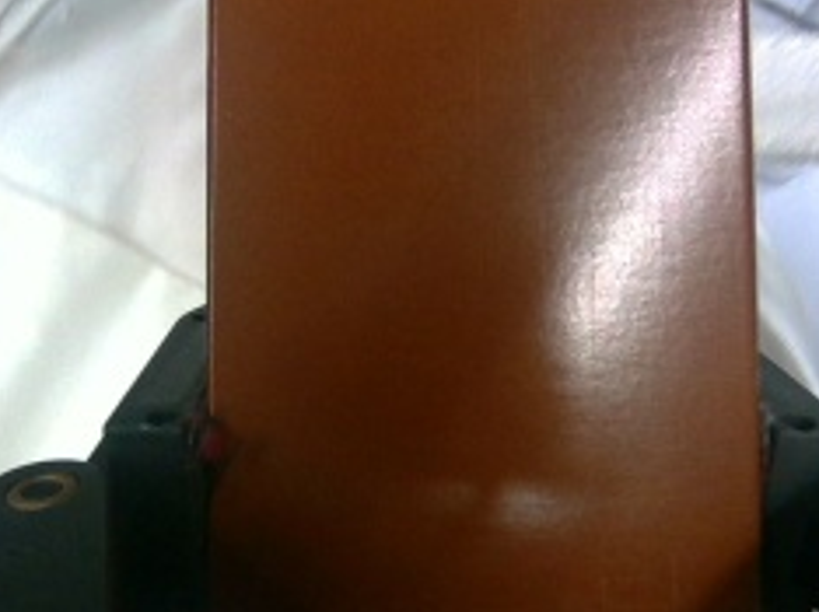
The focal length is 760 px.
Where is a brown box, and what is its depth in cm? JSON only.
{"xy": [484, 508], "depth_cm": 7.7}
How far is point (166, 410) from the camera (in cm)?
7.7
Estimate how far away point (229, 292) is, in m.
0.080
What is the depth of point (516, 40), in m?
0.078
